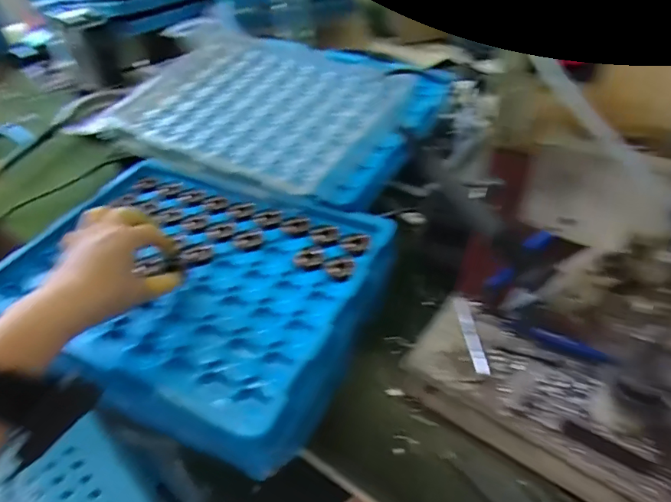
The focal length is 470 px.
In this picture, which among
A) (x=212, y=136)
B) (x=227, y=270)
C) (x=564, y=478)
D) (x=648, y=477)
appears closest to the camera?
(x=648, y=477)

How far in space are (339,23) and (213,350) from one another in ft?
2.537

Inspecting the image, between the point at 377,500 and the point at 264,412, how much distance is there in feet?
0.391

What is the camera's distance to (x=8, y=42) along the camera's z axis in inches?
47.24

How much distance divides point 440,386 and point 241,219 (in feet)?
0.966

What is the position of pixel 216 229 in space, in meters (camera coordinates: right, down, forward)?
(-0.135, -0.025, 0.531)

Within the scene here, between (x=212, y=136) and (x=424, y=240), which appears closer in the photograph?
(x=424, y=240)

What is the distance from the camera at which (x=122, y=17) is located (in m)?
0.928

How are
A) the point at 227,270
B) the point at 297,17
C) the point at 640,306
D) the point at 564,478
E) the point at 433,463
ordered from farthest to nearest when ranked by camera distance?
the point at 297,17
the point at 227,270
the point at 433,463
the point at 564,478
the point at 640,306

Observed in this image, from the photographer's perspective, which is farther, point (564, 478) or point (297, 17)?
point (297, 17)

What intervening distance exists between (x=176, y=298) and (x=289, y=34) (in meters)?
0.641

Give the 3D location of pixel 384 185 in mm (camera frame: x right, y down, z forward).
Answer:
(60, -79, 563)

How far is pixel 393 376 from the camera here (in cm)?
45.0

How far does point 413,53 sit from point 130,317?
42.12 inches

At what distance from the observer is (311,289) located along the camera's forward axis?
0.465 meters

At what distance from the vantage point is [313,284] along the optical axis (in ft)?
1.536

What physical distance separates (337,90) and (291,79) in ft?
0.261

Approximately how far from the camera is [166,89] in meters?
0.719

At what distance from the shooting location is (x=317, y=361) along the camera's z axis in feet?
1.269

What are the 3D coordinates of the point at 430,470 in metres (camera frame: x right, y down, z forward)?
(0.079, 0.181, 0.386)

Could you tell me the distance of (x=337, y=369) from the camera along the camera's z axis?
1.368ft

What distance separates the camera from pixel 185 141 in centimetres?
60.9

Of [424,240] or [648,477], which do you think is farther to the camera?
[424,240]
